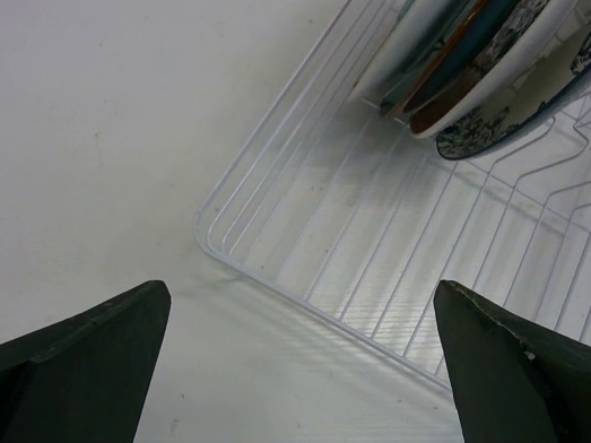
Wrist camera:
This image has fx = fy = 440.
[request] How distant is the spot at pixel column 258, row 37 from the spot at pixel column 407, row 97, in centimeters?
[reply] About 17.8 cm
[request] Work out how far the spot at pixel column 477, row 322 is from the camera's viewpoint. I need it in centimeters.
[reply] About 10.8 cm
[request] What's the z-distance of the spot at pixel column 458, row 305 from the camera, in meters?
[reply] About 0.122 m
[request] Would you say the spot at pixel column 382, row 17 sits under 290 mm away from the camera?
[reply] No
